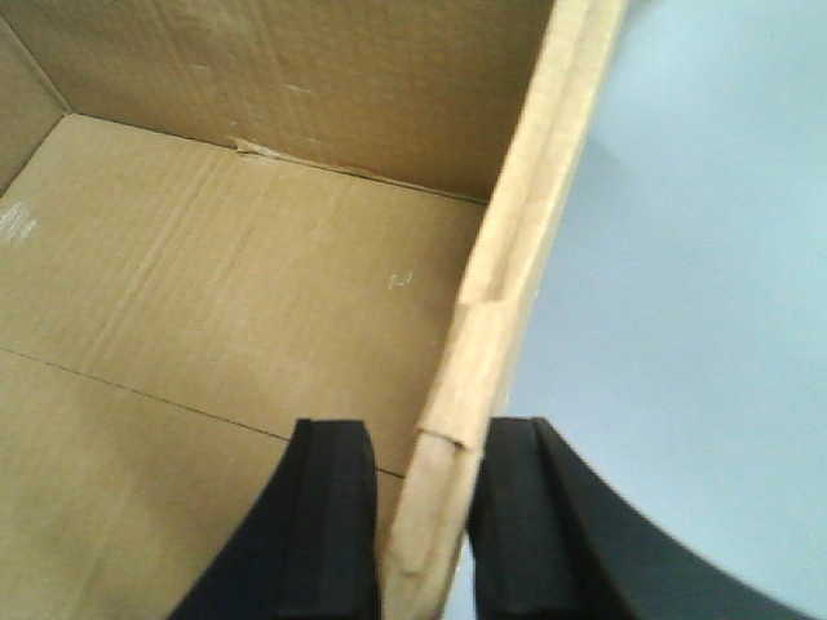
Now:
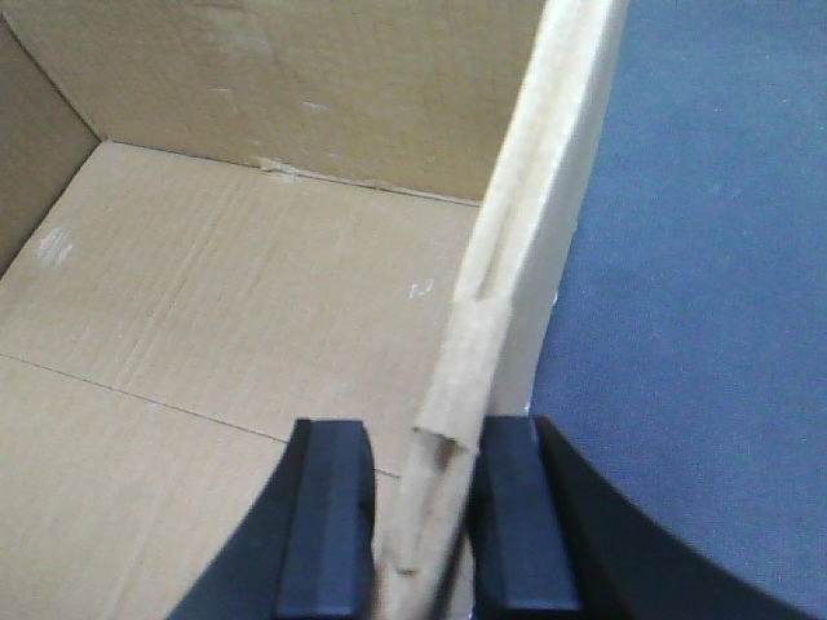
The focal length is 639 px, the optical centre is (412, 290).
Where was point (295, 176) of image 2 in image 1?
[272, 159]
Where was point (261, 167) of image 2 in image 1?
[237, 148]
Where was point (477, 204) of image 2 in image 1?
[463, 198]
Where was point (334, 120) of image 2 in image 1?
[315, 109]
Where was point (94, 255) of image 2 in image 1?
[60, 237]
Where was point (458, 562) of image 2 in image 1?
on the gripper
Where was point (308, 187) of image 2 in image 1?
[286, 175]
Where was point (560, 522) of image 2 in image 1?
on the gripper
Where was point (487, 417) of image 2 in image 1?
on the gripper
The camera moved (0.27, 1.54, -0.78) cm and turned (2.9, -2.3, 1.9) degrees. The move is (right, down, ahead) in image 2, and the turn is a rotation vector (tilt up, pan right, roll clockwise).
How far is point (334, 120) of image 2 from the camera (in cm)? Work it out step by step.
Same point in image 1: (315, 109)
Lens distortion: small
Without the rotation = (315, 109) rotated by (-2.9, 2.3, -1.9) degrees = (337, 147)
Parallax in y = 147 - 120 = 27 px
Pixels from centre = 147 - 290 = -143 px
Depth = (focal length × move down - pixels from centre × move ahead) / parallax = (639 × 1.54 - (-143) × (-0.78)) / 27 = (984.06 - 111.54) / 27 = 872.52 / 27 = 32.3 cm
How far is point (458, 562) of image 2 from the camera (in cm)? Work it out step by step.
Same point in image 1: it moves with the camera, so can't triangulate
Depth by eye ≈ 9.7 cm
